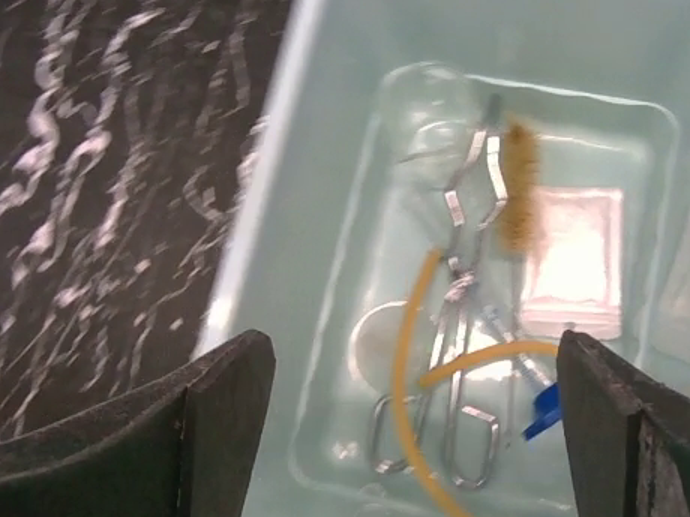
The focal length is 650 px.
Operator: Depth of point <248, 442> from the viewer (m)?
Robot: 0.133 metres
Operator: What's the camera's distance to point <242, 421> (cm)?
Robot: 12.9 centimetres
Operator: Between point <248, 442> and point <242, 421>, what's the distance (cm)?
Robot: 0.7 centimetres
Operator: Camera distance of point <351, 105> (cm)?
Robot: 36.2 centimetres
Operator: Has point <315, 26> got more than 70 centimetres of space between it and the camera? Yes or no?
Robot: No
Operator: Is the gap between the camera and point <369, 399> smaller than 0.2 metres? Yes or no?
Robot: No
